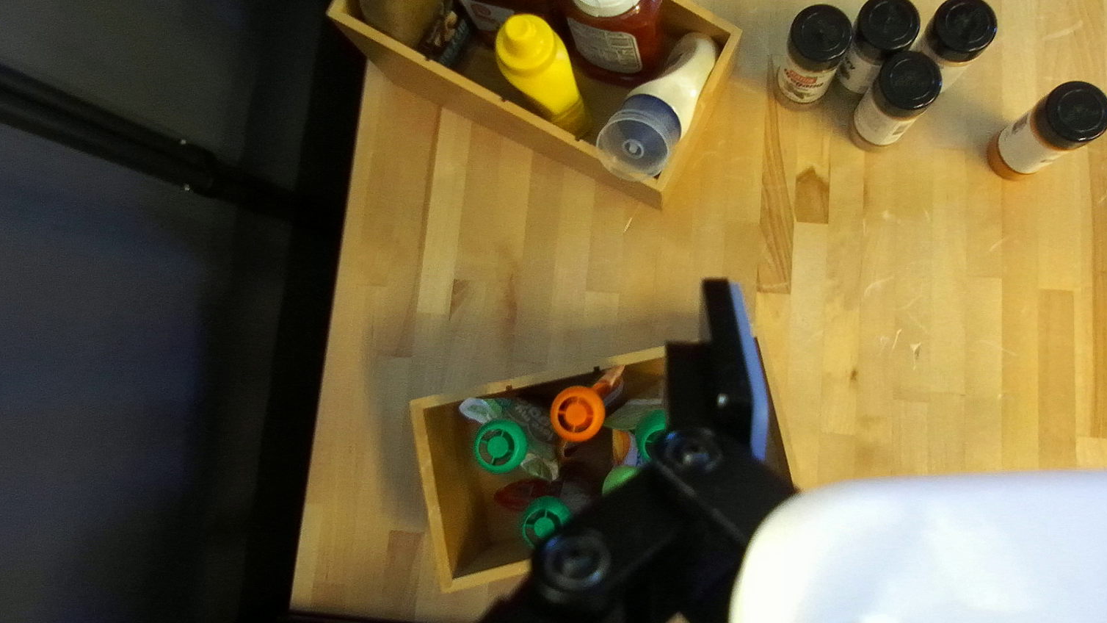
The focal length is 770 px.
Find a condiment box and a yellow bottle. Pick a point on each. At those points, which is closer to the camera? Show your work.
Condiment box: at (471, 90), depth ≈ 57.2 cm
Yellow bottle: at (530, 49), depth ≈ 51.7 cm
Compare the depths: 51.7 < 57.2
Answer: yellow bottle
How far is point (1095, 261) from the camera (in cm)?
62.4
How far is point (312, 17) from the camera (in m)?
0.879
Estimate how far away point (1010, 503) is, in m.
0.078
